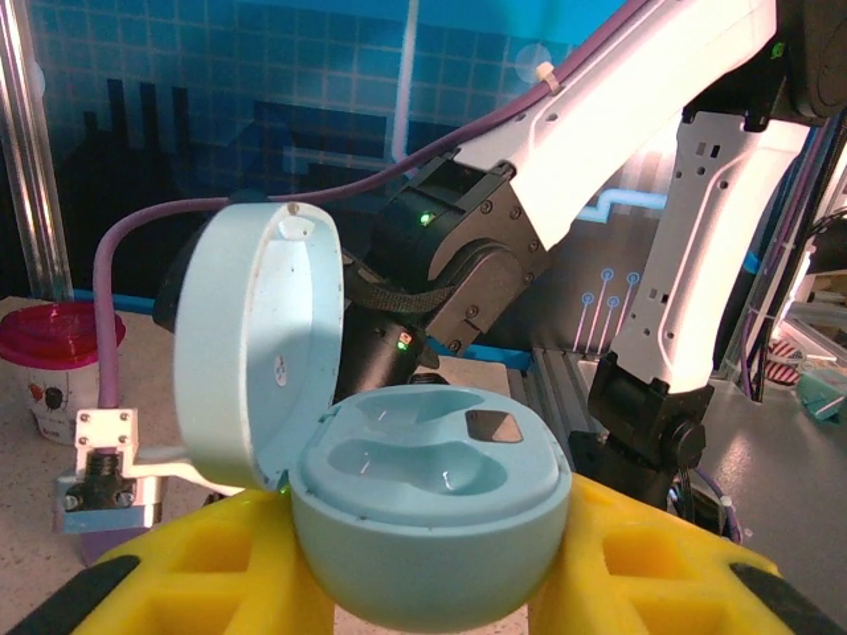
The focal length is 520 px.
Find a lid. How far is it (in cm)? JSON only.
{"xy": [271, 314], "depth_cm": 9.1}
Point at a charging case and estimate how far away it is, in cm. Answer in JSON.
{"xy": [430, 490], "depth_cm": 7.2}
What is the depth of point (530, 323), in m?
0.75
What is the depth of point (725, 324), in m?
0.73
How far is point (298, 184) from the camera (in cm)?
69.7
